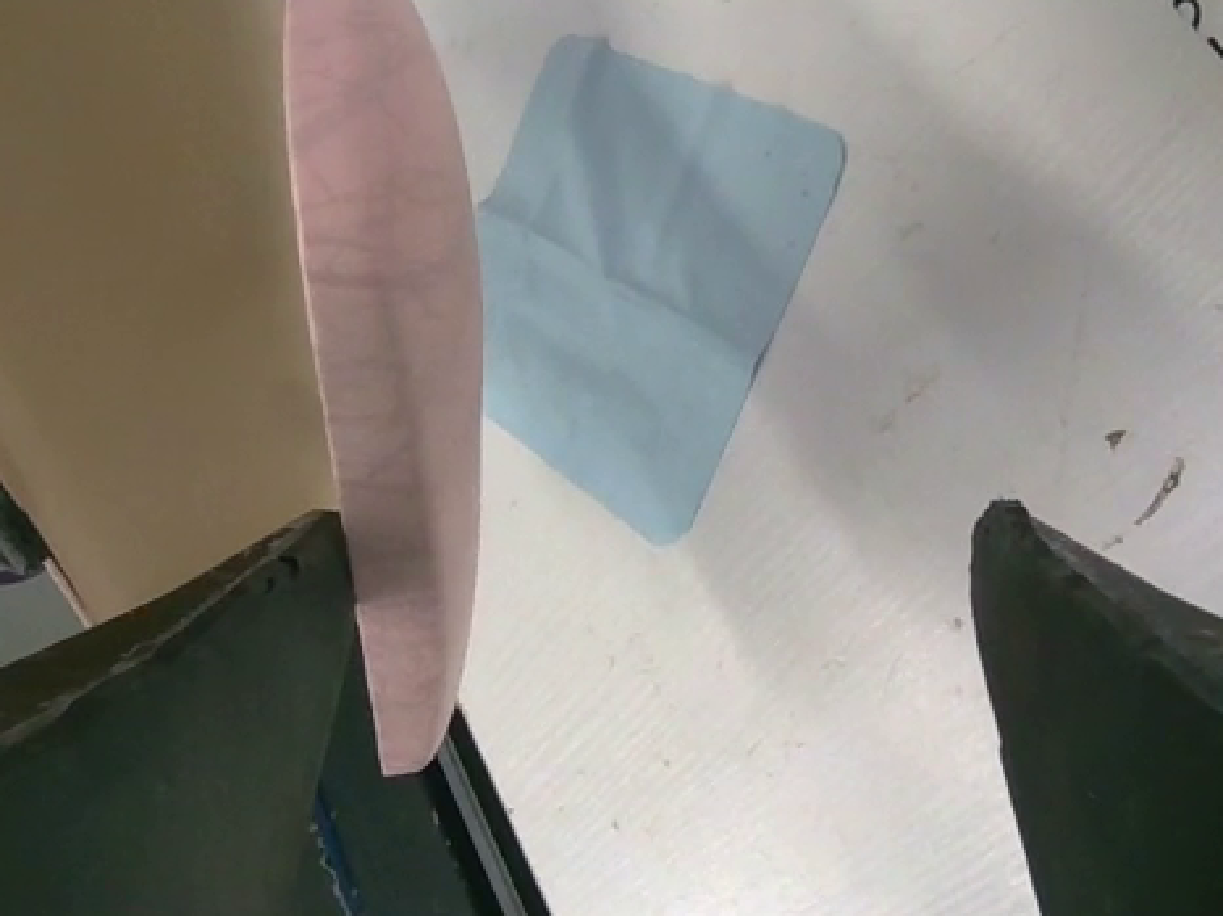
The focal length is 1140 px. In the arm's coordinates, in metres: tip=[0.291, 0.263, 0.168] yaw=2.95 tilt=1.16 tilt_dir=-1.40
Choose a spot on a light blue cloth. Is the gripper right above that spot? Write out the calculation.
Light blue cloth: at (652, 216)
Going straight down, the gripper lands at: (1082, 547)
Gap right in the picture ~ -0.133 m
Gap up in the picture ~ 0.107 m
Picture right, in the arm's axes = (cos(yaw), sin(yaw)) = (cos(2.95), sin(2.95)) = (-0.982, 0.190)
Picture up, in the arm's axes = (-sin(yaw), cos(yaw)) = (-0.190, -0.982)
Move = gap right * picture right + gap up * picture up = -0.133 * (-0.982, 0.190) + 0.107 * (-0.190, -0.982) = (0.110, -0.130) m
New position = tip + move = (0.291, 0.263) + (0.110, -0.130) = (0.401, 0.133) m
Distance to move = sqrt(0.110**2 + (-0.130)**2) = 0.170 m
Lined up (within 0.02 m)? 0.170 >= 0.02, so no
